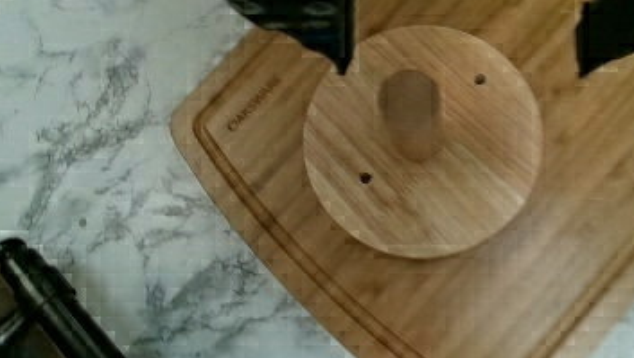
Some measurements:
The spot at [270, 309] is 0.000 m above the countertop.
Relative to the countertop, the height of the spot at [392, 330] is 0.019 m.
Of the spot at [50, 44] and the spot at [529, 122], the spot at [529, 122] is higher.
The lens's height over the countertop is 0.363 m.
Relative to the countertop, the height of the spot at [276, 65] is 0.019 m.
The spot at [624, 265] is 0.017 m above the countertop.
